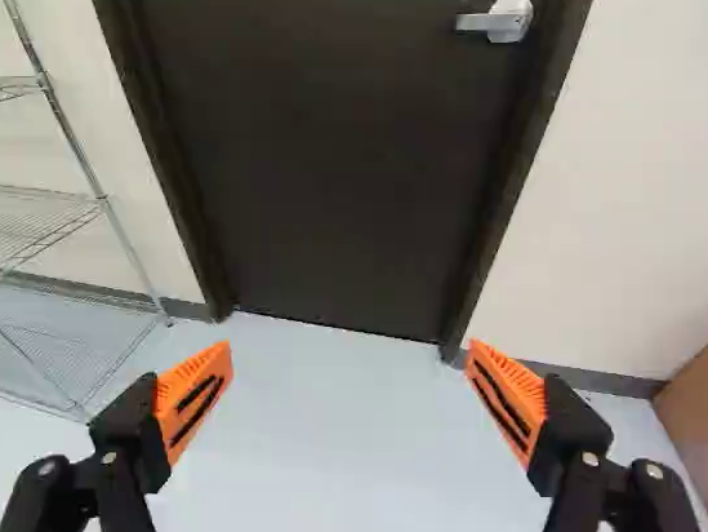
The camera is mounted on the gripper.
Input: What depth would a depth sensor at the camera report for the surface at (x=197, y=154), in cm? Round it. Don't use digits.
Output: Ninety centimetres
Input: What is the distance between the surface at (x=383, y=371) and the surface at (x=74, y=132), measured point to point, in cm? Round it. Don't use digits.
Output: One hundred twenty-four centimetres
Input: How far is the surface at (x=292, y=471) from where the picture was taken, in cm? Round it. Don't use digits.
Output: Eighty-seven centimetres
Input: Quick one: depth of the surface at (x=301, y=173), in cm? Round it. Don't use digits.
Output: Eighty-eight centimetres
Input: How far is the surface at (x=400, y=180) beyond the surface at (x=298, y=10) as seen from the camera, in cm? Round it. Don't use digits.
Output: Nineteen centimetres
Input: How far away from the viewer does the surface at (x=74, y=132) sit, in cm? Round it. Don't use digits.
Output: Eighty-six centimetres
